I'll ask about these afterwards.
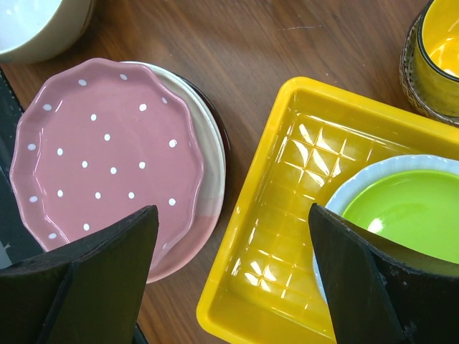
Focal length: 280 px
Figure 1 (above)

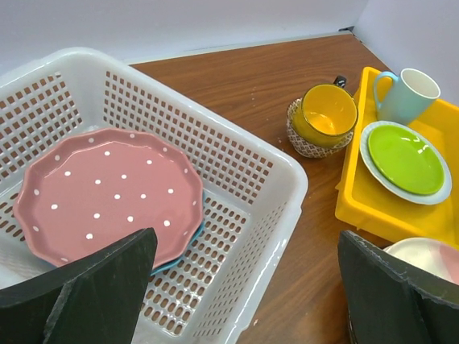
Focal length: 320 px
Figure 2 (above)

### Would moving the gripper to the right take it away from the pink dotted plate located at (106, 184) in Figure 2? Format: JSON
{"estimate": true}

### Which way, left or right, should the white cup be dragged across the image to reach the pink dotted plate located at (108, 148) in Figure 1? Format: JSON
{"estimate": "right"}

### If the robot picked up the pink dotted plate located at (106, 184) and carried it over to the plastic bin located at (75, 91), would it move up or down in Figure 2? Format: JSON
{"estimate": "up"}

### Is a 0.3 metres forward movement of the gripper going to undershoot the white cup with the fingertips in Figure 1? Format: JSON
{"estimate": false}

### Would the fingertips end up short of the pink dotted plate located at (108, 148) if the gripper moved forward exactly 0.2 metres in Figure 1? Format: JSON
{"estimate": false}

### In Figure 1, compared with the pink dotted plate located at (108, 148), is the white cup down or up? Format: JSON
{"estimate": "up"}

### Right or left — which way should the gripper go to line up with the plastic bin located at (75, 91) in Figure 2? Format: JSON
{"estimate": "left"}

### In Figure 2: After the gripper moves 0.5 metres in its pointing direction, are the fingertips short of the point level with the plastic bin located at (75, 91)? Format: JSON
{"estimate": false}

